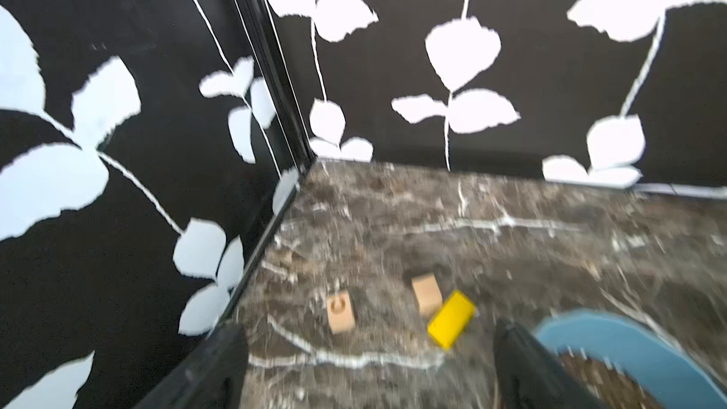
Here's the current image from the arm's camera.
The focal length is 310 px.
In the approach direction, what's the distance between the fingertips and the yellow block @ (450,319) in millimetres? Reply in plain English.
Depth-wise, along the approach, the yellow block @ (450,319) lies in front of the fingers by 181 millimetres.
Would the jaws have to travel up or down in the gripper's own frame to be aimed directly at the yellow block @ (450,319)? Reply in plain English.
In the gripper frame, the vertical direction toward the yellow block @ (450,319) is down.
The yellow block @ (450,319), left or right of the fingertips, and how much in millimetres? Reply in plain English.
To be in line with the yellow block @ (450,319), the fingertips should slide 97 millimetres to the right.
